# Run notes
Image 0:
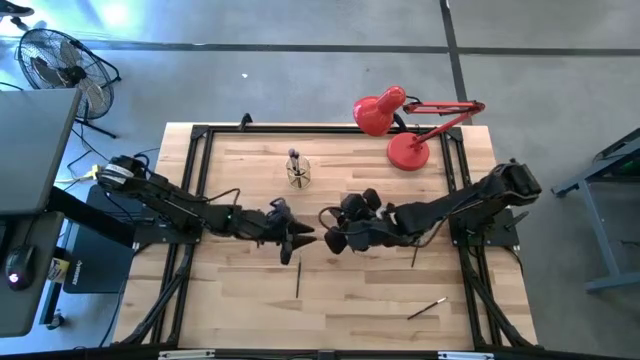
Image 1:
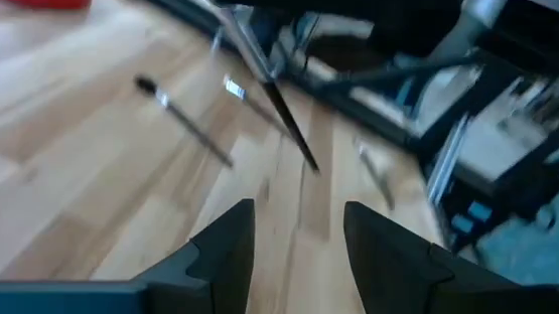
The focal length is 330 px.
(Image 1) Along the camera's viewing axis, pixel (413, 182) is 21.3 in out.
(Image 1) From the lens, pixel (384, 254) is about 3.0 in away.
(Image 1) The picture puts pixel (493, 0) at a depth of 4.9 in.
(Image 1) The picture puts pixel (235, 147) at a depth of 14.7 in.
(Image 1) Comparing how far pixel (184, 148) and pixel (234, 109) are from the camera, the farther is pixel (234, 109).
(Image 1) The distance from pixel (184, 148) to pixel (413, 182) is 15.1 in.
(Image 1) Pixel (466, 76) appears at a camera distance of 20.7 in.
